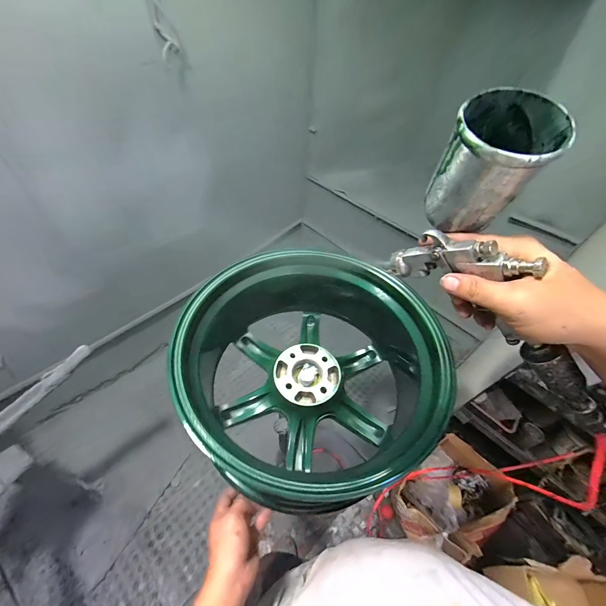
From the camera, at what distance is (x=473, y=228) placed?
26.1cm

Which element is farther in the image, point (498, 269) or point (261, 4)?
point (261, 4)

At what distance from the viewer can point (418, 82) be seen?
111.3 centimetres

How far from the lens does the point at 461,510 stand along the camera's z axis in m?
1.204

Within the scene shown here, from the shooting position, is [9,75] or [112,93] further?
[112,93]

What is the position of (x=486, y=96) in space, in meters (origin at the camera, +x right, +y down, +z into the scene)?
(0.150, -0.169, 0.226)

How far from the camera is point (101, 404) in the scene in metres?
1.549

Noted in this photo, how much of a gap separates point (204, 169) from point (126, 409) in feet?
4.624

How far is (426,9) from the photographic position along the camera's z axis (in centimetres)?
97.4

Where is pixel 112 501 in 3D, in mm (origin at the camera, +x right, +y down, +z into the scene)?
(-852, 890, 1239)

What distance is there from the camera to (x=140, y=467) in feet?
4.278

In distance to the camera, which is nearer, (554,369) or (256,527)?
(554,369)

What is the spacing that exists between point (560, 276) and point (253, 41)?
165.1 cm

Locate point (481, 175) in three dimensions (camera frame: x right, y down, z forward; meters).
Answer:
(0.136, -0.098, 0.211)

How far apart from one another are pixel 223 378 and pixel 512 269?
1672 mm

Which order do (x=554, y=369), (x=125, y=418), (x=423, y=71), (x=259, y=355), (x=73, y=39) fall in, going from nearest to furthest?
(x=554, y=369), (x=259, y=355), (x=73, y=39), (x=423, y=71), (x=125, y=418)

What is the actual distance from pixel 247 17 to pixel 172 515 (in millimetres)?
2215

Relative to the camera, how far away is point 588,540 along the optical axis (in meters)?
1.171

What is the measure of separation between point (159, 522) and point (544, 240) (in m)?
1.885

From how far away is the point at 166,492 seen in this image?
126.5 centimetres

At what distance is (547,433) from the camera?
1.059 metres

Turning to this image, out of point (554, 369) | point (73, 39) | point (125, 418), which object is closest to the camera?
point (554, 369)

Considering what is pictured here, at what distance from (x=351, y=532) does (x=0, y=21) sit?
6.631 feet
